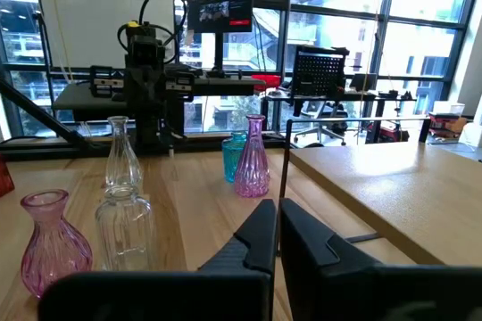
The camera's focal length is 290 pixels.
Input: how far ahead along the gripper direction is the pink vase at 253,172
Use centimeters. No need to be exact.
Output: About 39 cm.
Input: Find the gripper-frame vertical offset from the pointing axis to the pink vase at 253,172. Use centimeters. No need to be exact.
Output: Down 15 cm.
